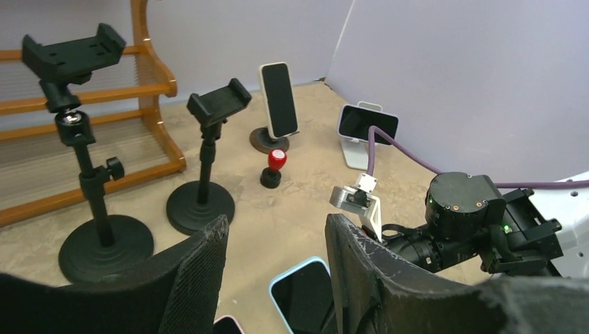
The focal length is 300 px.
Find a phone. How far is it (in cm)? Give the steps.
Location: (275, 78)
Endpoints: (272, 63), (284, 136)
Size in pixels = √((284 − 272)² + (136 − 63)²) = 74 px
True size ≈ 14.9 cm
Distance from the camera = focal length × true size ÷ size in pixels = 300 × 14.9 ÷ 74 = 60.4 cm
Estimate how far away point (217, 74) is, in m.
0.752
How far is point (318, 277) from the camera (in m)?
0.472
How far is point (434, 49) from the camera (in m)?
0.769
